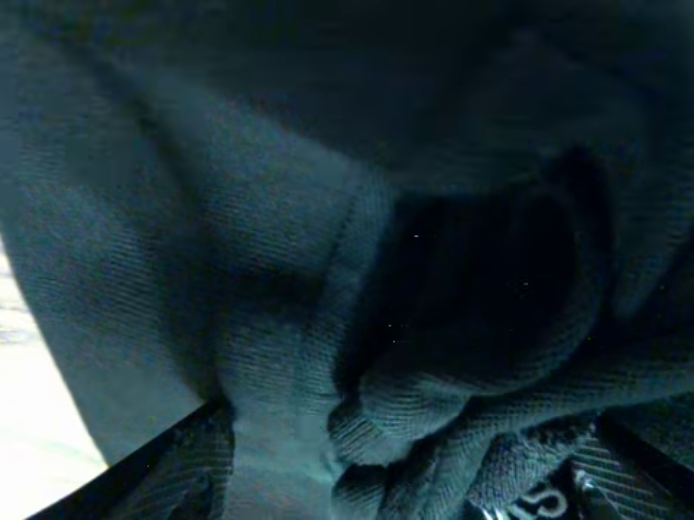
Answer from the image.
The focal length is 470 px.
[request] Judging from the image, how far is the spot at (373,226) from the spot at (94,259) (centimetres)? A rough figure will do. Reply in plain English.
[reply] The actual distance between the spot at (373,226) and the spot at (94,259) is close to 6cm.
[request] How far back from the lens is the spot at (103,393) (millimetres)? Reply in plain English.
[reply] Seen from the camera, the spot at (103,393) lies at a depth of 123mm.
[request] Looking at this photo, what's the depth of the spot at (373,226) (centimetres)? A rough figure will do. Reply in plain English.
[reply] From the lens, the spot at (373,226) is about 8cm away.
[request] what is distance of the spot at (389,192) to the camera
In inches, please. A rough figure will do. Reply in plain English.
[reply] The distance between the lens and the spot at (389,192) is 3in.
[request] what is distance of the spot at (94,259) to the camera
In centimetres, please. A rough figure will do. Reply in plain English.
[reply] Along the camera's viewing axis, the spot at (94,259) is 10cm out.
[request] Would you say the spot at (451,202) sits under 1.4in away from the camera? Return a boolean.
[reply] False
